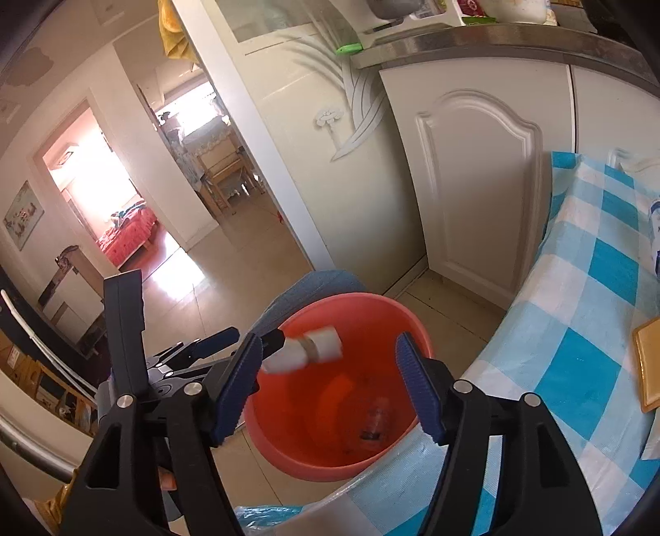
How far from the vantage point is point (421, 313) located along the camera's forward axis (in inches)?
32.65

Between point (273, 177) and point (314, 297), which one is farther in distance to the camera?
point (273, 177)

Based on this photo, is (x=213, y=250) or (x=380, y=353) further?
(x=213, y=250)

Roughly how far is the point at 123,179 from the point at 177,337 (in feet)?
11.755

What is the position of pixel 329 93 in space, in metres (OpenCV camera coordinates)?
(-0.005, -0.416, 0.482)

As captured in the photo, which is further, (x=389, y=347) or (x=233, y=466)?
(x=233, y=466)

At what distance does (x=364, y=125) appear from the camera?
1.827 feet

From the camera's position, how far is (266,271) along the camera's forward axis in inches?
55.20

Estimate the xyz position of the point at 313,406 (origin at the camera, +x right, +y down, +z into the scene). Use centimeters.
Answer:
(-3.0, 22.2, 38.2)

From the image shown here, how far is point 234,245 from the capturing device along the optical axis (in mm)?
1836

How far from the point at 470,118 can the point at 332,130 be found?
12.35 inches

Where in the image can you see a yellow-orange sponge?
(648, 363)

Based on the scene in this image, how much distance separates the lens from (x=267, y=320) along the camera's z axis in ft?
1.295

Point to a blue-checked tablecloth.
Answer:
(578, 330)

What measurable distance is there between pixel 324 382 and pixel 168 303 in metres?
1.766

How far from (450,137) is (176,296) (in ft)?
6.402

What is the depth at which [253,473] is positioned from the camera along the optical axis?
0.610m

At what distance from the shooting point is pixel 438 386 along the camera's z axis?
0.253ft

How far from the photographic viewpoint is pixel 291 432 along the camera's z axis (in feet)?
0.943
